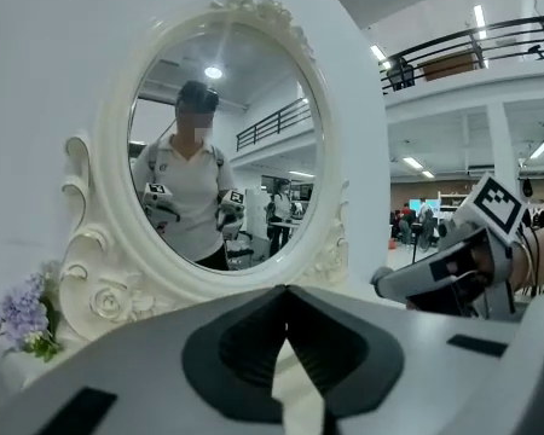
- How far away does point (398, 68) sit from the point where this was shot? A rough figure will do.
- ~225 centimeters
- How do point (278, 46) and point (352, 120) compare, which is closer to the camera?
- Point (278, 46)
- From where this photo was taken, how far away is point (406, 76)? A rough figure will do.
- ~219 centimeters
